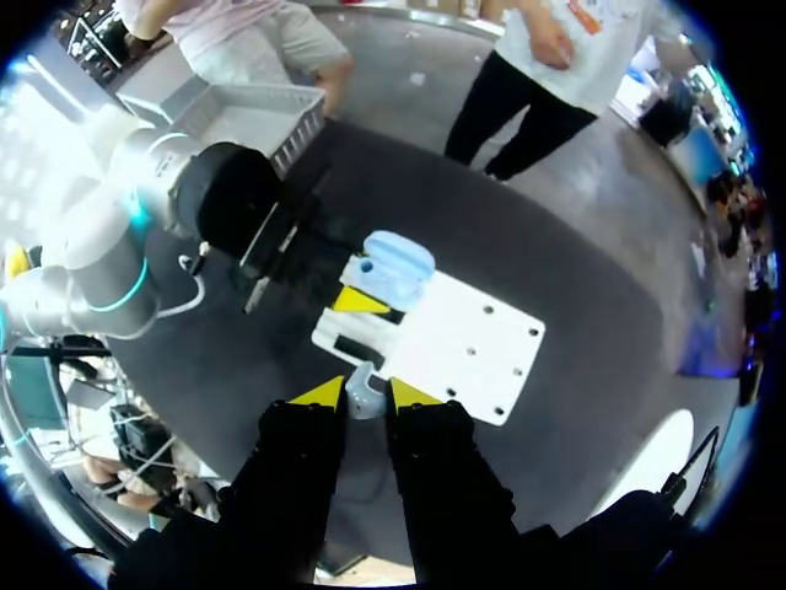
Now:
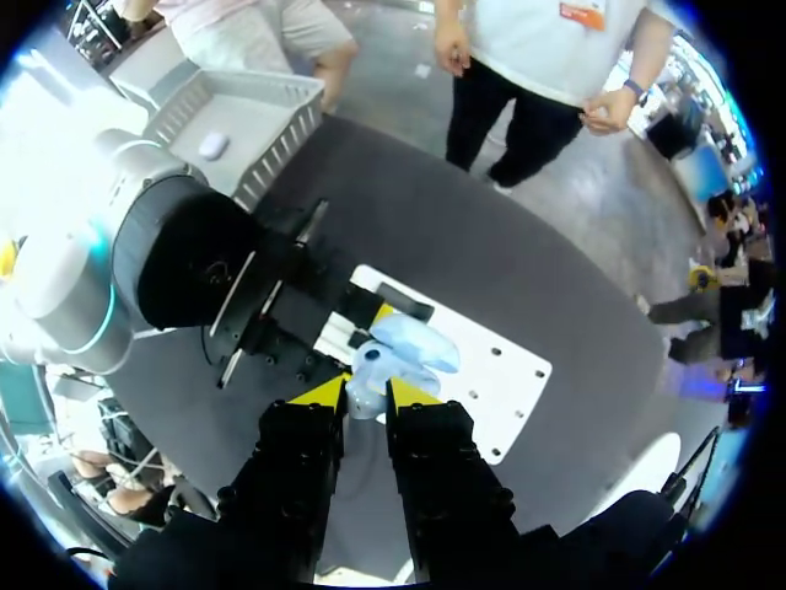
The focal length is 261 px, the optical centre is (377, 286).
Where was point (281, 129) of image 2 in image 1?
[290, 131]
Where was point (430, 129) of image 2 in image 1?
[429, 131]
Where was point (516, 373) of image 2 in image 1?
[510, 331]
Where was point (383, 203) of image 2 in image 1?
[380, 188]
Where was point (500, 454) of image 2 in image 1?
[504, 413]
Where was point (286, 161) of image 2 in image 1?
[295, 159]
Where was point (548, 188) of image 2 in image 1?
[543, 178]
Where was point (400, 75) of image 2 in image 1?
[396, 83]
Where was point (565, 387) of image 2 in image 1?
[564, 352]
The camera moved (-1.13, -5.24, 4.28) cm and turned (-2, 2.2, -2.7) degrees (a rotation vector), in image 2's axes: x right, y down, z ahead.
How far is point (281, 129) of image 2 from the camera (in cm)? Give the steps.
Match in image 1: (290, 131)
Lens distortion: too large to triangulate
Depth by eye ≈ 25.6 cm
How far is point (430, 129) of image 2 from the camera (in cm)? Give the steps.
Match in image 1: (429, 131)
Lens distortion: too large to triangulate
Depth by eye ≈ 115.0 cm
